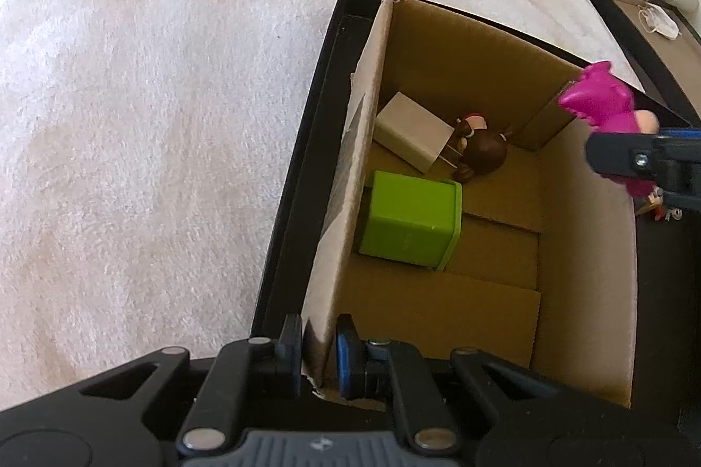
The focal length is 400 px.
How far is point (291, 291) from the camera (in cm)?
22.6
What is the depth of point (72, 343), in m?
0.201
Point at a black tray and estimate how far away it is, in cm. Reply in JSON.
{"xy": [305, 129], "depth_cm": 24.0}
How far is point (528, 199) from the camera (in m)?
0.251
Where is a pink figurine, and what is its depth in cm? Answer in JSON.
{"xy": [597, 97], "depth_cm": 14.0}
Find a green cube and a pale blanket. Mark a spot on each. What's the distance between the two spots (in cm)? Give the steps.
Green cube: at (408, 219), depth ≈ 19.4 cm
Pale blanket: at (114, 113), depth ≈ 25.4 cm
Gap in the image plane ≈ 21.1 cm
Depth gap = 25.4 − 19.4 = 6.0 cm
Total distance = √(gap in the image plane² + depth gap²) = √(21.1² + 6.0²) = 21.9 cm
